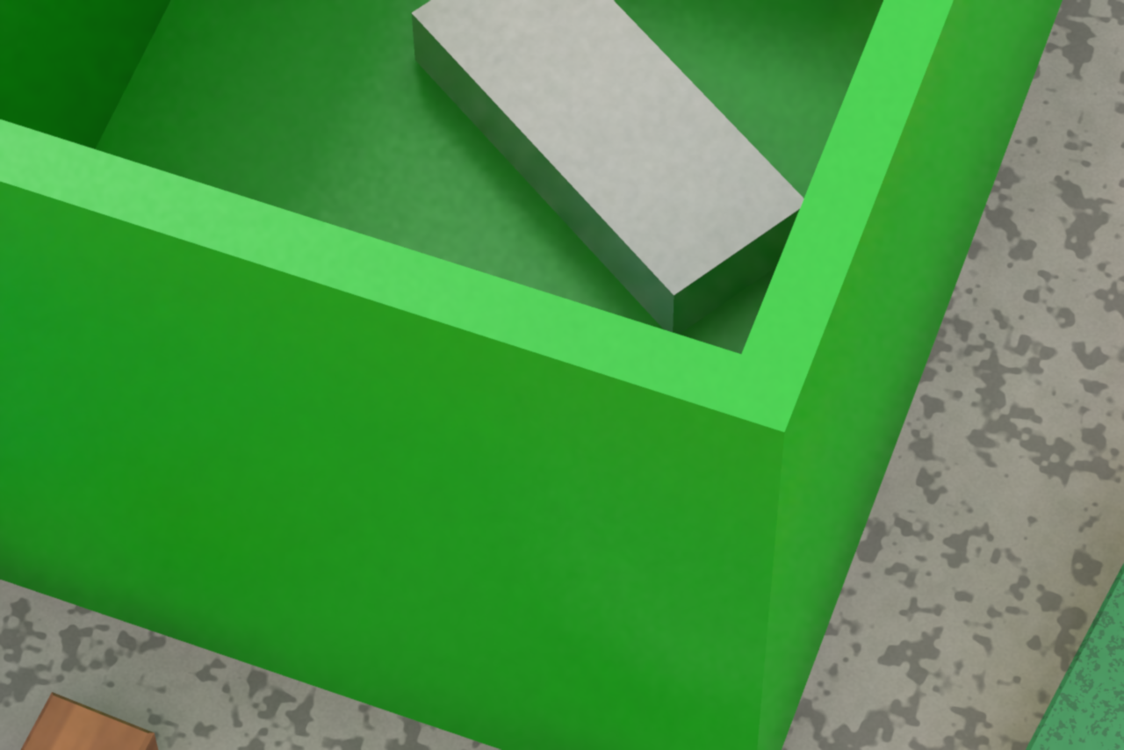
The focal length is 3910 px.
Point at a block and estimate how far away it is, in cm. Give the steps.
Pixel: (615, 145)
Opposite edges: (537, 191), (674, 65)
Size in pixels = √((674 − 537)² + (191 − 65)²) = 186 px
Real size ≈ 4.0 cm
Distance from the camera = focal length × real size / size in pixels = 3910 × 4.0 / 186 = 84.1 cm
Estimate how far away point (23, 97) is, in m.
0.808
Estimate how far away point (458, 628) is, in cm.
75.2
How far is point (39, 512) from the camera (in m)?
0.778
